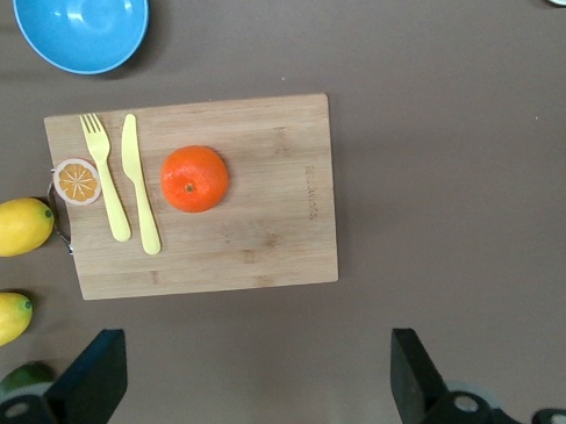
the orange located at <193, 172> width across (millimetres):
73
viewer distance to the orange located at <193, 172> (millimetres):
482
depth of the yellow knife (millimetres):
528
